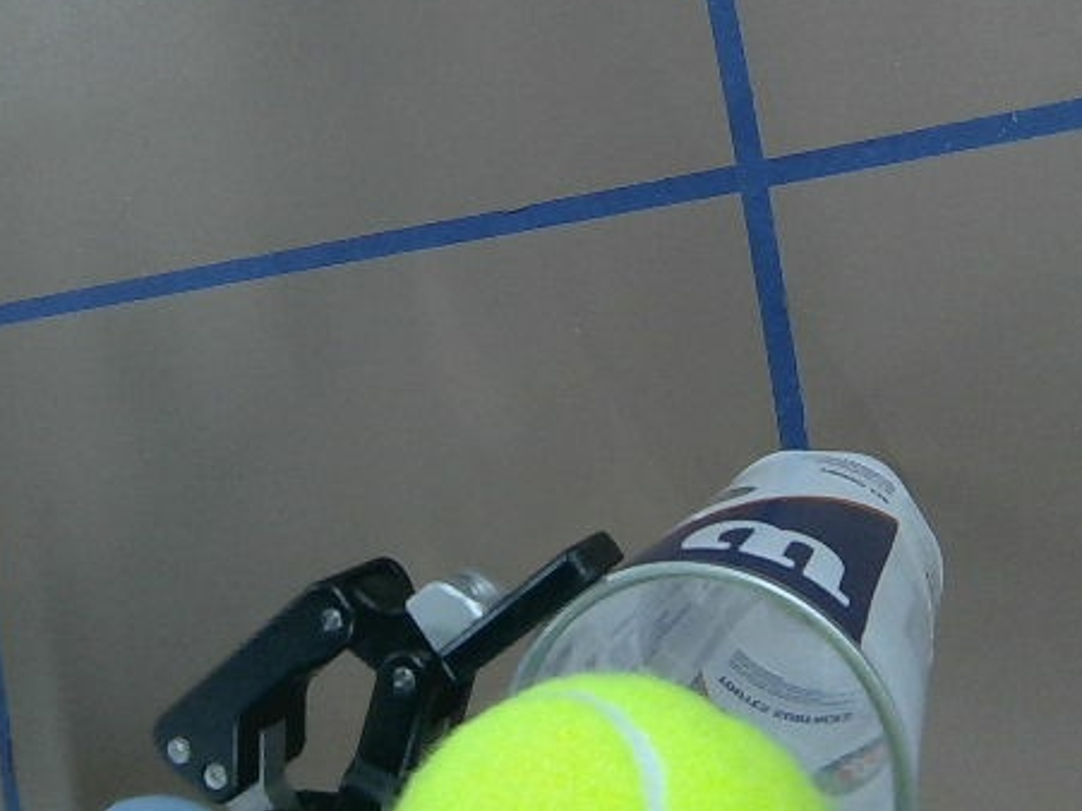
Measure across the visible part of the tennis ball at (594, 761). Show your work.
Real span ≈ 5.3 cm
Edge pixels: (425, 761), (795, 761)
Span in pixels = 795 − 425 = 370 px
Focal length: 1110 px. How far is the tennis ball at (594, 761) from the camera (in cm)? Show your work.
Depth = focal length × real span ÷ span in pixels = 1110 × 5.3 ÷ 370 = 15.9 cm
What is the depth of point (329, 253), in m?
0.47
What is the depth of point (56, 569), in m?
0.53
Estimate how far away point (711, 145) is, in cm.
40.9
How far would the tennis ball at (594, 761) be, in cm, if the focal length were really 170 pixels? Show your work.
Depth = focal length × real span ÷ span in pixels = 170 × 5.3 ÷ 370 = 2.4 cm
